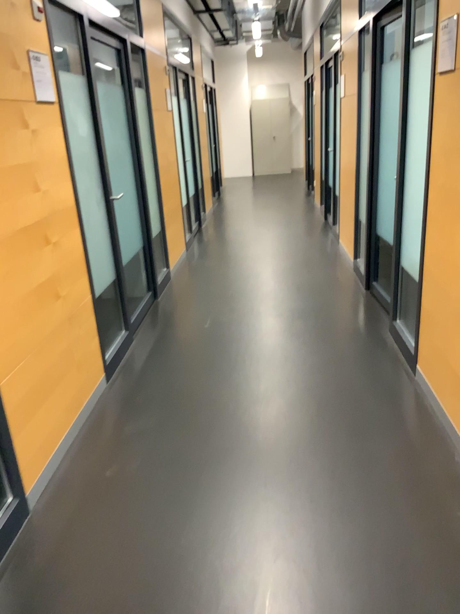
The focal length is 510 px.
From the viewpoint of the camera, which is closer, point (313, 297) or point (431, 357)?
point (431, 357)

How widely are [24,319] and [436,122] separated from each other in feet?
6.54

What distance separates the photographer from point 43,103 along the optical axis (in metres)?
2.34

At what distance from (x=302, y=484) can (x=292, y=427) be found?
0.43 metres

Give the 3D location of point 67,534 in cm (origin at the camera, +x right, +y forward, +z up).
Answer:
(-61, 193, -88)

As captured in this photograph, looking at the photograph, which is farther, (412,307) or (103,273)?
(103,273)

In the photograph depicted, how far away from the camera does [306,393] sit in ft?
9.23

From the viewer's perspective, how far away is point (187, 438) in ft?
8.10

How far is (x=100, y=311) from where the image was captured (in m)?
3.04

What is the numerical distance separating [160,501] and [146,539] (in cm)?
20

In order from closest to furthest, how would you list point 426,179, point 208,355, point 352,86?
point 426,179 → point 208,355 → point 352,86

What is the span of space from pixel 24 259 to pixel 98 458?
972 millimetres

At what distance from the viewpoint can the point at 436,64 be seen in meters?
2.23

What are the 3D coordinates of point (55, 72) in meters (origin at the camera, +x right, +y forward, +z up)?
(-0.85, 2.50, 1.11)

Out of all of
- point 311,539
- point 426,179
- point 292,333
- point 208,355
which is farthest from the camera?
point 292,333

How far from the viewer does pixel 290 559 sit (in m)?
1.76

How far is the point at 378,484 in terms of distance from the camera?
81.7 inches

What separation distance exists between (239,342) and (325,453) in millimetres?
1334

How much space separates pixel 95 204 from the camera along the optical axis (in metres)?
3.14

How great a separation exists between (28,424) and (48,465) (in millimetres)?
303

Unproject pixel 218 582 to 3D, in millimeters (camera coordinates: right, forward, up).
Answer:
(-36, 1690, -932)

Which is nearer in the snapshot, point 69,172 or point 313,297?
point 69,172

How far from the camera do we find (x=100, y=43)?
3516 mm
